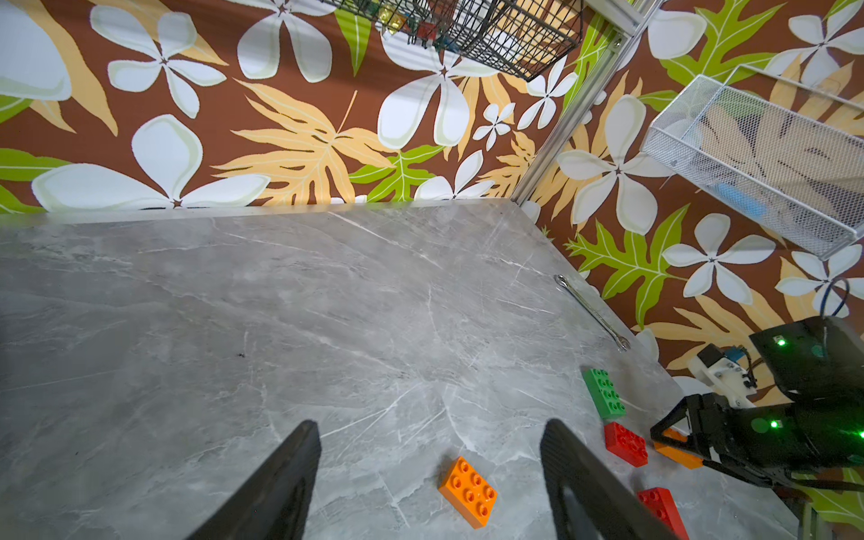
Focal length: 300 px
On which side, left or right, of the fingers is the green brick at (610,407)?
right
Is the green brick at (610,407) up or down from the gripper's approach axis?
down
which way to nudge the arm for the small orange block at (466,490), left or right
right
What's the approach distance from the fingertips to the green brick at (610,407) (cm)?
23.8 centimeters
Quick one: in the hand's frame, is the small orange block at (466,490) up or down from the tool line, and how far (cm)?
down by 22.3 centimeters
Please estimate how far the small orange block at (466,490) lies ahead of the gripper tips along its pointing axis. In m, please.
0.106 meters
